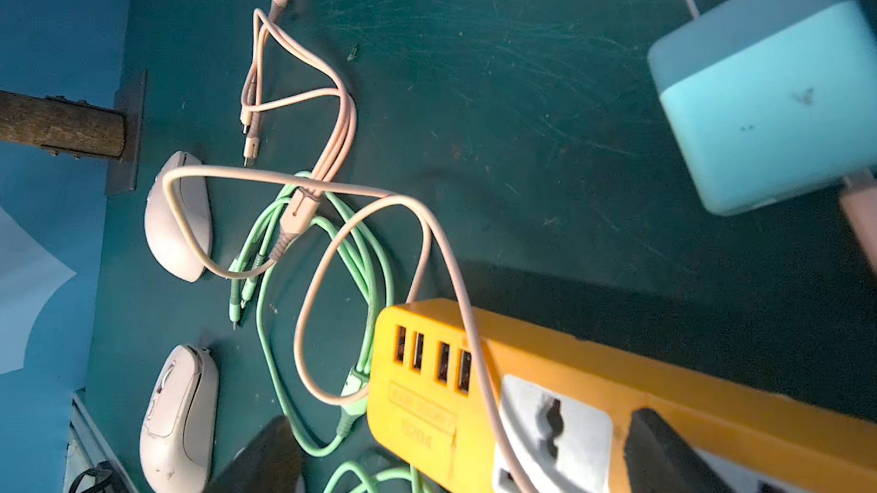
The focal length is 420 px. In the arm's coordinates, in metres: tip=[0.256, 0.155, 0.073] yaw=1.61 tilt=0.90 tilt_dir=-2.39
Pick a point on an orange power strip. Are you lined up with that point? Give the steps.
Orange power strip: at (760, 431)
Where the gripper would land if lowered vertically: (537, 407)
Error right in the image ≈ 0.053 m
Error up in the image ≈ 0.005 m, ignoring height (the point only appears below the landing spot because of the viewpoint)
Image right, in the arm's axes = (cos(yaw), sin(yaw)) = (cos(1.61), sin(1.61)) = (-0.039, 0.999)
Image up, in the arm's axes = (-sin(yaw), cos(yaw)) = (-0.999, -0.039)
Move = error right · image right + error up · image up = 0.053 · (-0.039, 0.999) + 0.005 · (-0.999, -0.039) = (-0.007, 0.053) m
New position = tip + move = (0.256, 0.155) + (-0.007, 0.053) = (0.249, 0.208) m
Length of the move = √((-0.007)² + 0.053²) = 0.053 m
Lined up (within 0.02 m)? 0.053 ≥ 0.02, so no
